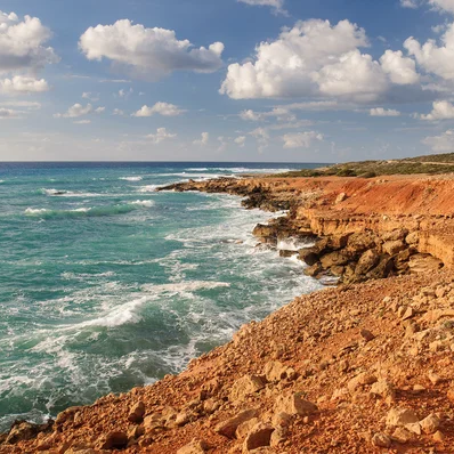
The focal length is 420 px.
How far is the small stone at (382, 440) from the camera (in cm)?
509.8
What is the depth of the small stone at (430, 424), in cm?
524.6
